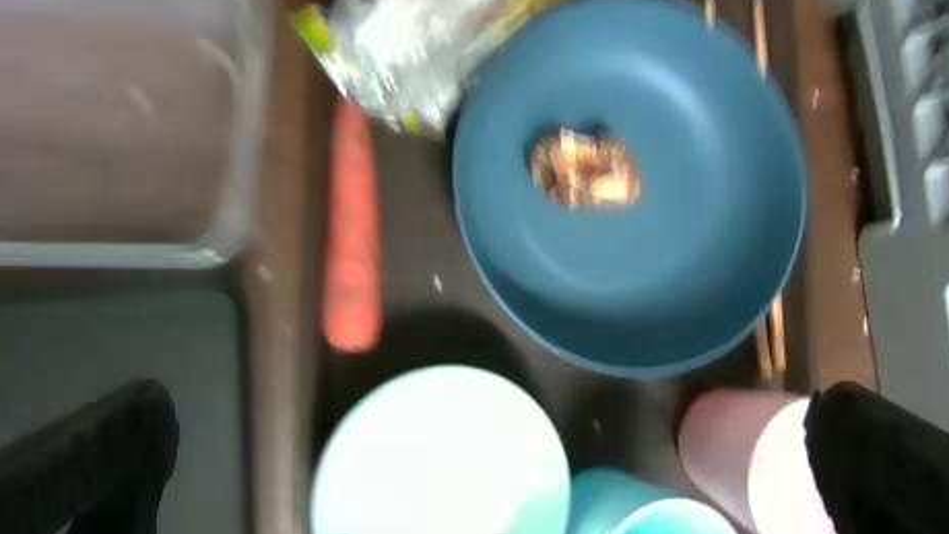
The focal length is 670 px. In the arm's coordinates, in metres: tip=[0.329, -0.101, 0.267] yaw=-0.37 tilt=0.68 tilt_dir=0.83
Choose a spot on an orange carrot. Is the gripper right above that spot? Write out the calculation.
Orange carrot: pixel (353, 283)
Where the gripper would land: (356, 329)
Error right in the picture ≈ -0.002 m
Error up in the picture ≈ 0.022 m
Picture right, in the arm's axes = (cos(yaw), sin(yaw)) = (cos(-0.37), sin(-0.37)) = (0.932, -0.362)
Picture up, in the arm's axes = (-sin(yaw), cos(yaw)) = (0.362, 0.932)
Move = error right × picture right + error up × picture up = -0.002 × (0.932, -0.362) + 0.022 × (0.362, 0.932) = (0.006, 0.021) m
Target = tip + move = (0.329, -0.101) + (0.006, 0.021) = (0.335, -0.080) m
Length of the move = √(0.006² + 0.021²) = 0.022 m
Lined up (within 0.02 m)? 0.022 ≥ 0.02, so no
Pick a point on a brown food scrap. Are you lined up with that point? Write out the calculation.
Brown food scrap: pixel (582, 165)
Where the gripper would land: (356, 329)
Error right in the picture ≈ 0.119 m
Error up in the picture ≈ 0.088 m
Picture right, in the arm's axes = (cos(yaw), sin(yaw)) = (cos(-0.37), sin(-0.37)) = (0.932, -0.362)
Picture up, in the arm's axes = (-sin(yaw), cos(yaw)) = (0.362, 0.932)
Move = error right × picture right + error up × picture up = 0.119 × (0.932, -0.362) + 0.088 × (0.362, 0.932) = (0.143, 0.039) m
Target = tip + move = (0.329, -0.101) + (0.143, 0.039) = (0.472, -0.062) m
Length of the move = √(0.143² + 0.039²) = 0.148 m
Lined up (within 0.02 m)? 0.148 ≥ 0.02, so no
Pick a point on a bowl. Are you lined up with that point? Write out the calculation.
Bowl: pixel (638, 283)
Where the gripper would land: (356, 329)
Error right in the picture ≈ 0.163 m
Error up in the picture ≈ 0.025 m
Picture right, in the arm's axes = (cos(yaw), sin(yaw)) = (cos(-0.37), sin(-0.37)) = (0.932, -0.362)
Picture up, in the arm's axes = (-sin(yaw), cos(yaw)) = (0.362, 0.932)
Move = error right × picture right + error up × picture up = 0.163 × (0.932, -0.362) + 0.025 × (0.362, 0.932) = (0.161, -0.036) m
Target = tip + move = (0.329, -0.101) + (0.161, -0.036) = (0.490, -0.137) m
Length of the move = √(0.161² + (-0.036)²) = 0.165 m
Lined up (within 0.02 m)? 0.165 ≥ 0.02, so no
